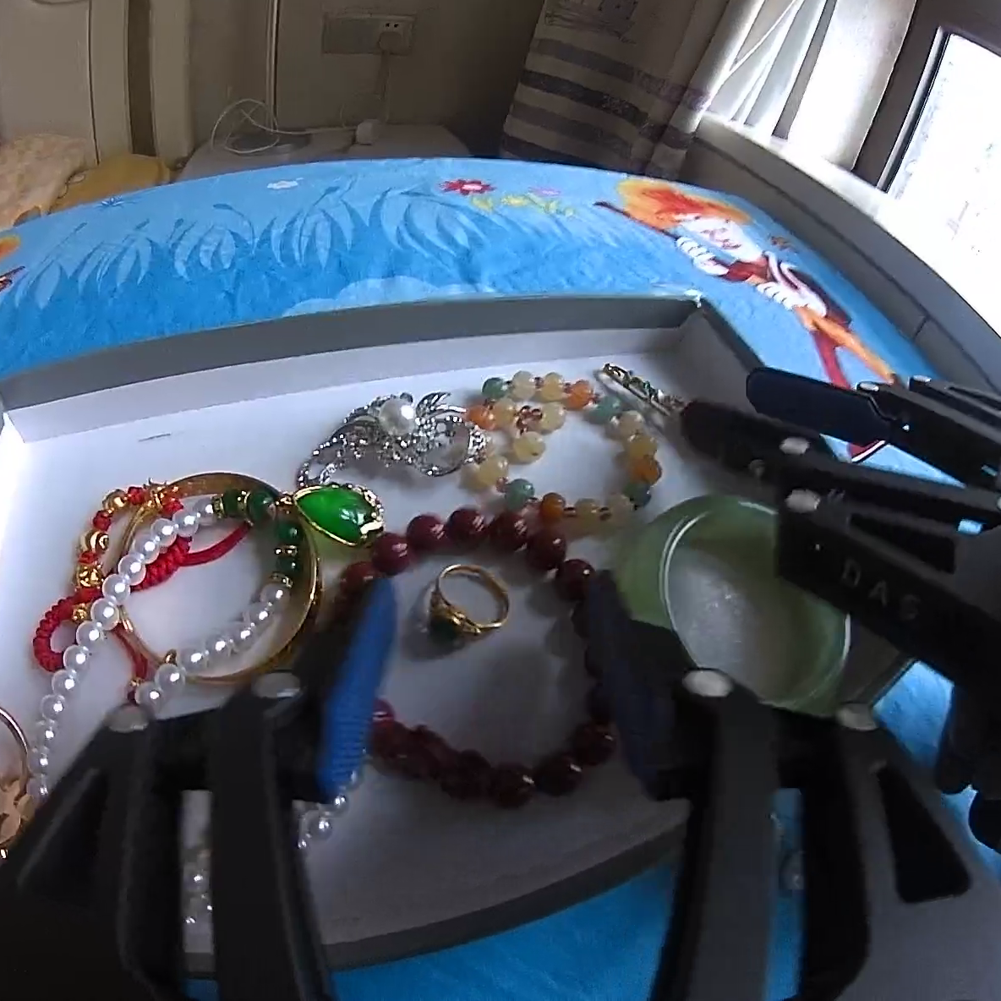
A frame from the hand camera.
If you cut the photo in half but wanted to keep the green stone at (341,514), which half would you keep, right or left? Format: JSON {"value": "left"}
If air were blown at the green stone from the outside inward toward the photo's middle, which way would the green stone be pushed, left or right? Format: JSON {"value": "right"}
